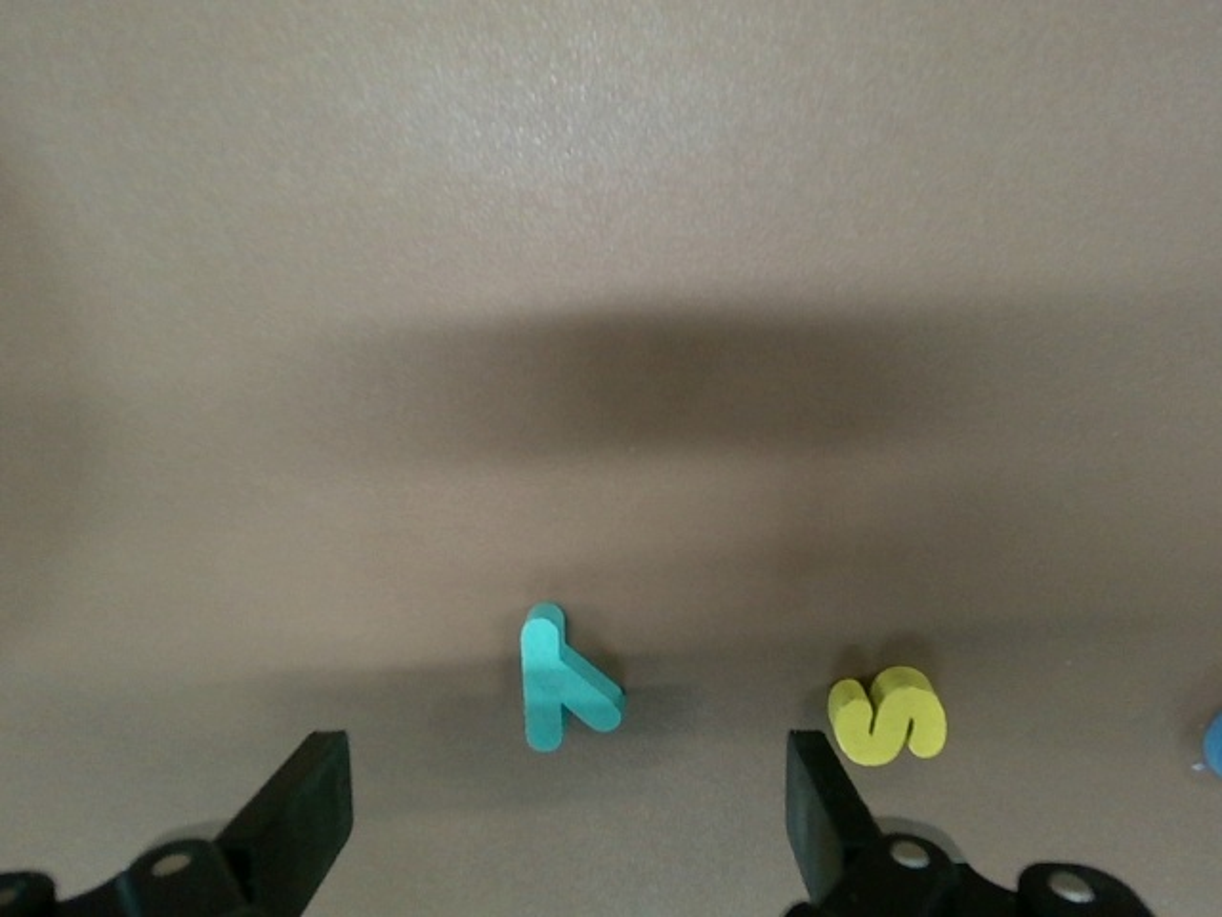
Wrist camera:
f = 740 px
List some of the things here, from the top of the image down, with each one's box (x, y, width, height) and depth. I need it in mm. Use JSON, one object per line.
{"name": "blue object", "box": [521, 604, 103, 149], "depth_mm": 166}
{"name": "yellow letter", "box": [829, 667, 118, 99], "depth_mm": 163}

